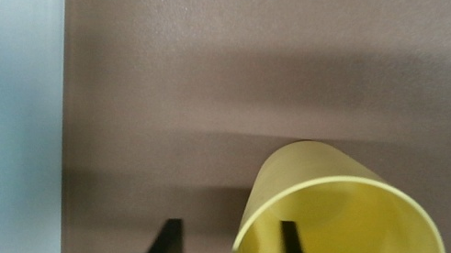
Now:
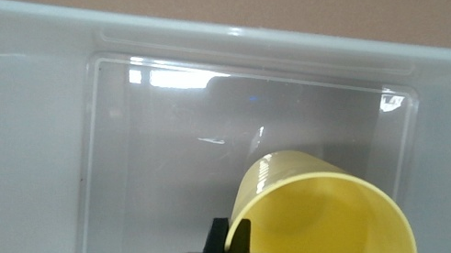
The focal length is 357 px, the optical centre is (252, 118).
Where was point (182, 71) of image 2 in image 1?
out of view
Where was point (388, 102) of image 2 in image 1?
out of view
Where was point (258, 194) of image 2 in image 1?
moved
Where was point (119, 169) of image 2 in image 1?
out of view
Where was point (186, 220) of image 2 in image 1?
out of view
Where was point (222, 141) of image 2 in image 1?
out of view
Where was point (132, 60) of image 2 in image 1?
out of view
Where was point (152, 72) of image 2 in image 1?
out of view
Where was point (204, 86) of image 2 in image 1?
out of view
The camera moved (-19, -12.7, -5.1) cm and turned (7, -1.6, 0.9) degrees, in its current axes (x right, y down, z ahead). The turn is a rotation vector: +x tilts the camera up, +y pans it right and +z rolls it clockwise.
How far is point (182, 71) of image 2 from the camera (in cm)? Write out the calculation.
In image 1: out of view, so can't triangulate
Depth by eye: about 23.5 cm
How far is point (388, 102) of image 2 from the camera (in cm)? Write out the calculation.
In image 1: out of view, so can't triangulate
Depth by eye: about 23.4 cm
